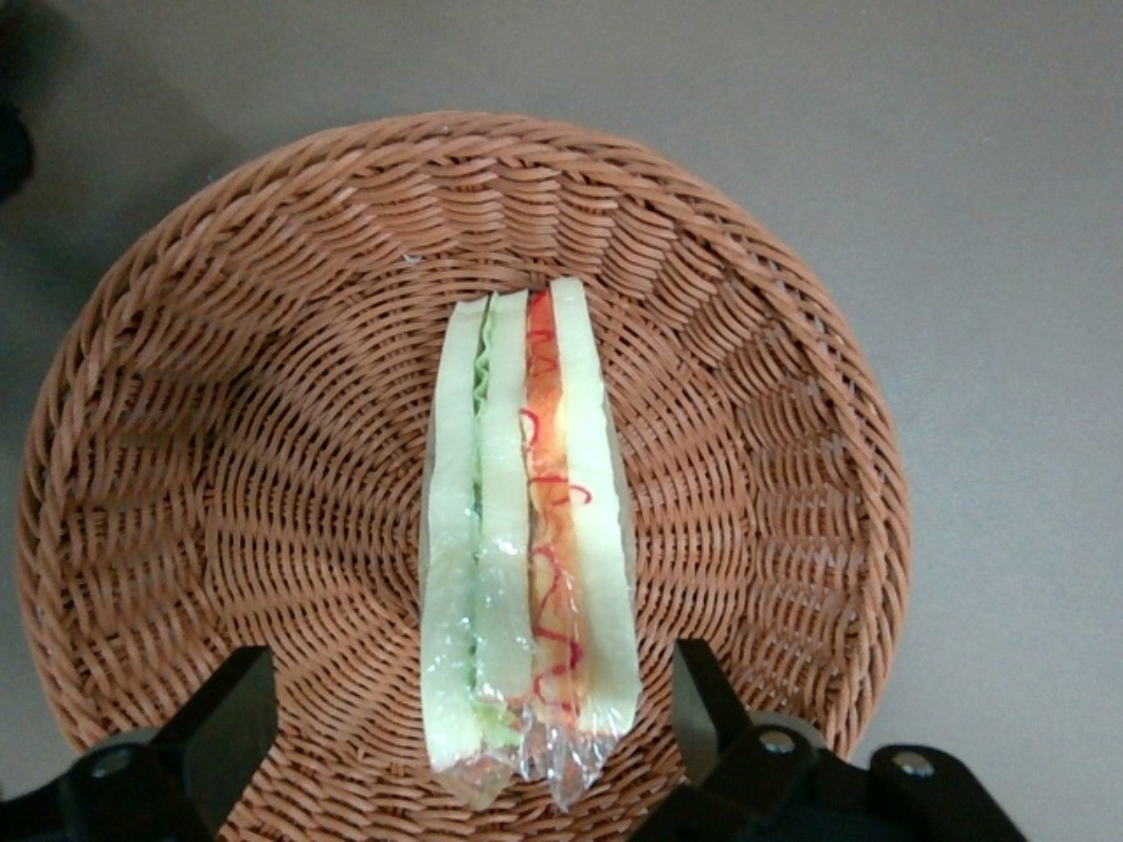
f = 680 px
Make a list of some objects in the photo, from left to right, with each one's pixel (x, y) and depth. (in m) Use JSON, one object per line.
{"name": "brown wicker basket", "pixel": [225, 446], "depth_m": 0.258}
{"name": "wrapped sandwich", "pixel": [530, 663], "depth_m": 0.154}

